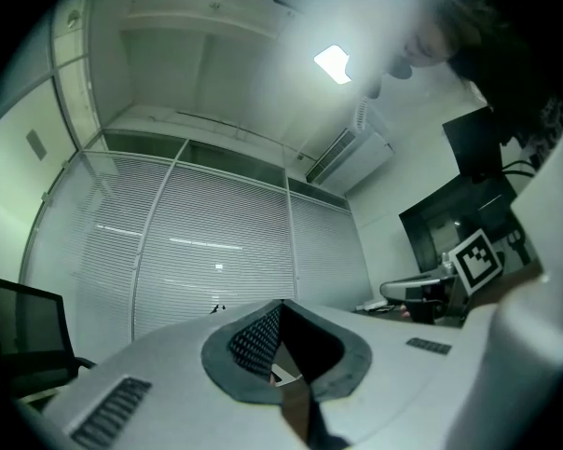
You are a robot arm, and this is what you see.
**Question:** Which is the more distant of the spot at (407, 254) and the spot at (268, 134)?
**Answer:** spot at (268, 134)

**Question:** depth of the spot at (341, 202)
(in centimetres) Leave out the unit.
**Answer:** 234

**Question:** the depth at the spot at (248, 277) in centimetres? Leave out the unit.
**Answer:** 109

